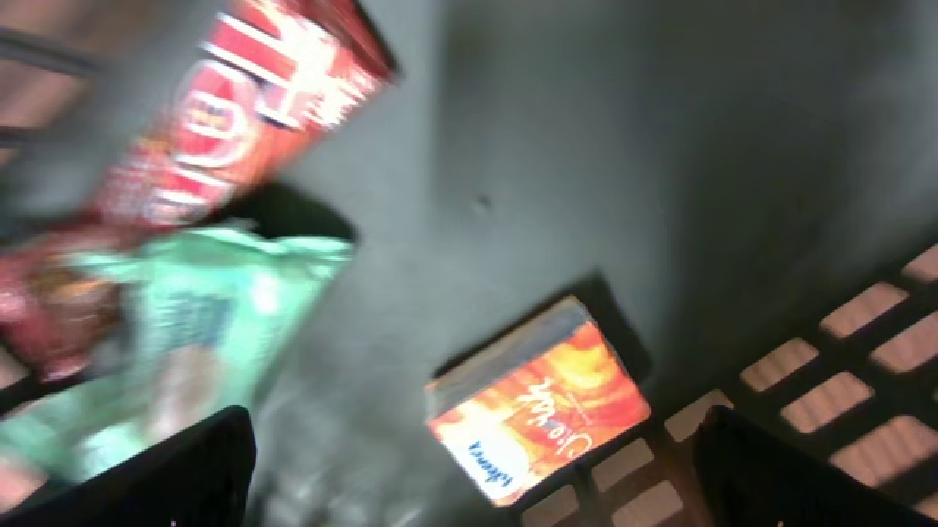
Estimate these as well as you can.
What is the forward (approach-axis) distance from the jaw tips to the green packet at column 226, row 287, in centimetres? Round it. 7 centimetres
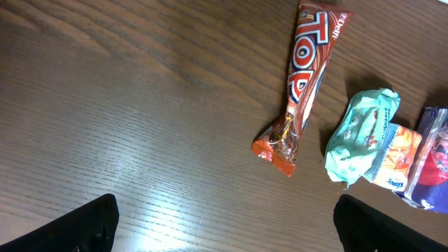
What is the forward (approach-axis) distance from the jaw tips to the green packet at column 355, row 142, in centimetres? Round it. 14 centimetres
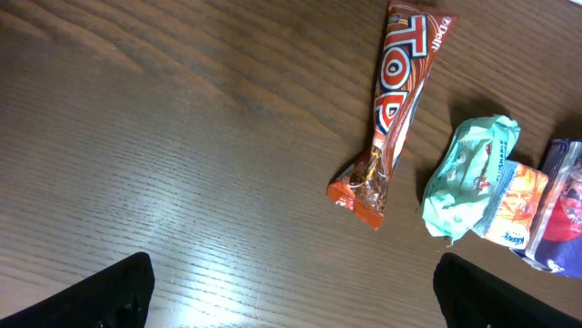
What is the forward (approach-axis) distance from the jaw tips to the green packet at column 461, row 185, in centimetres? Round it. 14 centimetres
